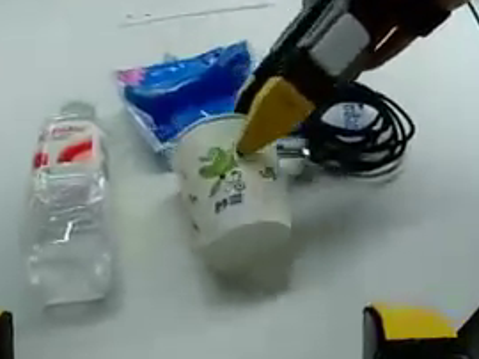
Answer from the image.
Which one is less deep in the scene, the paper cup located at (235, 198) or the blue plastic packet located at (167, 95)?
The paper cup

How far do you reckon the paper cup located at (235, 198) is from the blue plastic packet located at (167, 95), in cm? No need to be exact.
13 cm

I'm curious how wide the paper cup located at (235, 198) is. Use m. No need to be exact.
0.06 m

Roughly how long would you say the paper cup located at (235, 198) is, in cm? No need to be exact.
10 cm

